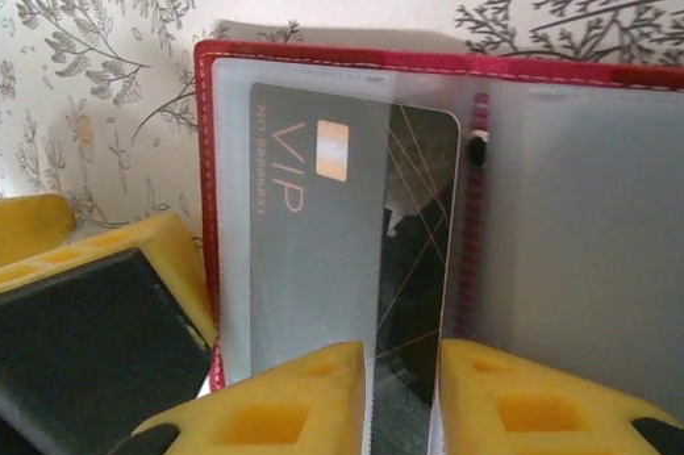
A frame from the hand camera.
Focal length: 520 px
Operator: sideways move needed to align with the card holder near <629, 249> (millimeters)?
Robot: right 34
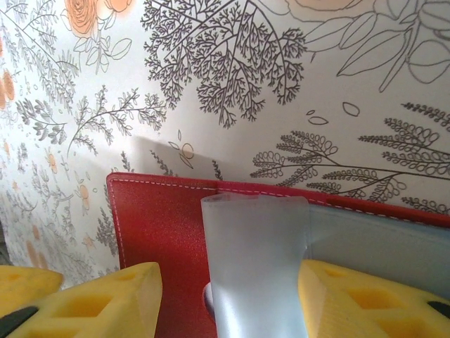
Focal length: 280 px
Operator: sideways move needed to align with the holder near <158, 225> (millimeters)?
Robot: left 34
